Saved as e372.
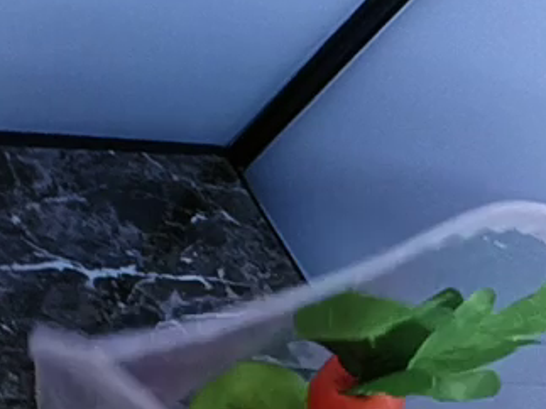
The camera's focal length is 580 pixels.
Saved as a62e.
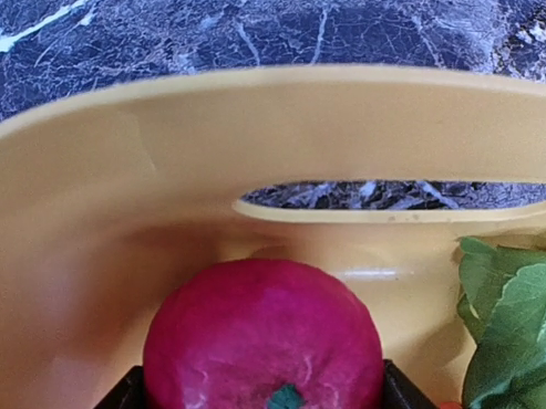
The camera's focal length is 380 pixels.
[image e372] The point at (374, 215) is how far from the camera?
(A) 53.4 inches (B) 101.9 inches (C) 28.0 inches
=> (C)
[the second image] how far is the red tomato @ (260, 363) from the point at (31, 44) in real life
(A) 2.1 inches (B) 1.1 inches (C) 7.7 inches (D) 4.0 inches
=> (C)
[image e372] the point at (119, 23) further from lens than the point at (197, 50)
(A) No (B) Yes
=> (A)
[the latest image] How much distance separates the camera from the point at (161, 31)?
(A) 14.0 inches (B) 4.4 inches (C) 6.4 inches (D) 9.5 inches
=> (C)
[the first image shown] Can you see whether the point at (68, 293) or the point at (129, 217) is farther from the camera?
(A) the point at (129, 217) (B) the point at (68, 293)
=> (A)
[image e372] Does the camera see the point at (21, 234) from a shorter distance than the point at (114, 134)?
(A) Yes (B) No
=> (A)
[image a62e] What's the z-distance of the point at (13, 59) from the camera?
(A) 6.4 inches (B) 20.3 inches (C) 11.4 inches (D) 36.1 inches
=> (A)
